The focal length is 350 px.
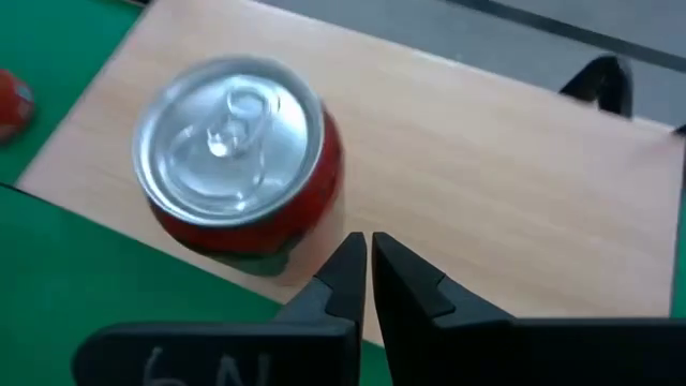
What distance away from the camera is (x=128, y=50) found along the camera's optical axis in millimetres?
260

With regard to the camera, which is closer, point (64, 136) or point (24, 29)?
point (64, 136)

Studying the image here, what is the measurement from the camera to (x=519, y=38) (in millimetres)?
1313

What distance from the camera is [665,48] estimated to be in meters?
1.298

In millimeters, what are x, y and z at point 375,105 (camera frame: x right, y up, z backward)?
(24, 59, -241)

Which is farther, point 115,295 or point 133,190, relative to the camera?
point 115,295

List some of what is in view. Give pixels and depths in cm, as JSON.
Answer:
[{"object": "shelf", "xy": [482, 151], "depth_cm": 22.9}, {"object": "red can", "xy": [241, 161], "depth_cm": 9.2}]

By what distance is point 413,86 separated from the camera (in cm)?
24.6

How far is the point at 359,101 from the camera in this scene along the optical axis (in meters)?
0.243

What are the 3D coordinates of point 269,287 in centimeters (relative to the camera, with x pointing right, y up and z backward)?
(-4.2, -5.7, -20.4)

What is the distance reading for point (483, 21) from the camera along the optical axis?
134.0cm

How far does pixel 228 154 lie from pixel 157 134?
2.3cm

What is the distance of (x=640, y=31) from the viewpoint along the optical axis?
132.5cm

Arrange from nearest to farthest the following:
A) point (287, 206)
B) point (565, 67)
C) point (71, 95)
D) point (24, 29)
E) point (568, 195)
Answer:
1. point (287, 206)
2. point (568, 195)
3. point (71, 95)
4. point (24, 29)
5. point (565, 67)

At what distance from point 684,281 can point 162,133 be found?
0.337m

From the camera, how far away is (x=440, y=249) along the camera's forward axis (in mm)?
209

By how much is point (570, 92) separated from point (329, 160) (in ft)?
0.923

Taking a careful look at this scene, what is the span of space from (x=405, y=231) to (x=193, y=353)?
0.185 m
